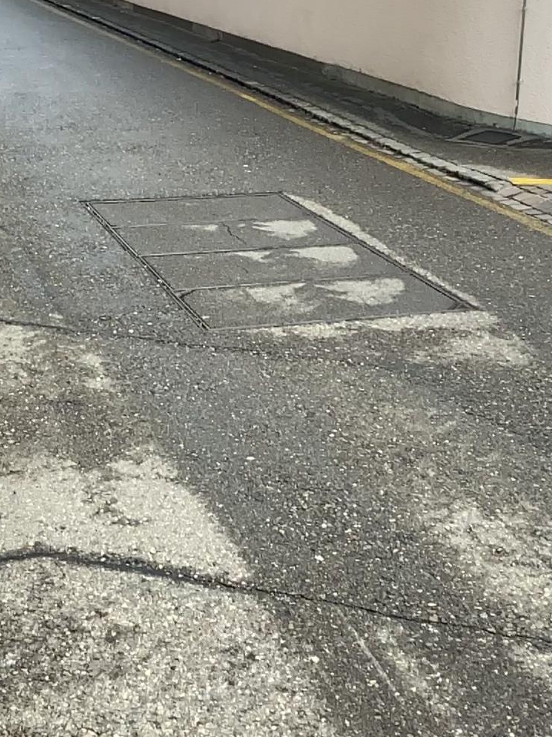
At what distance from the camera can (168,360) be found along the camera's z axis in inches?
167

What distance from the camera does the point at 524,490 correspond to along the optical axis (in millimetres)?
3442

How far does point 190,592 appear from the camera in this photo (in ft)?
9.34

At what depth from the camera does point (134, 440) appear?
11.8ft

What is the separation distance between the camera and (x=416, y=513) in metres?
3.28

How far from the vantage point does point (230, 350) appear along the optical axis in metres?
4.38

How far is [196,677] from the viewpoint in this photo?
8.35 ft

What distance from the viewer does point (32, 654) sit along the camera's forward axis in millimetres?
2581

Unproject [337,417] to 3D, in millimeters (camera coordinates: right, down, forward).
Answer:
(194, 154, 3857)

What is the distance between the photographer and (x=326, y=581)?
293 centimetres
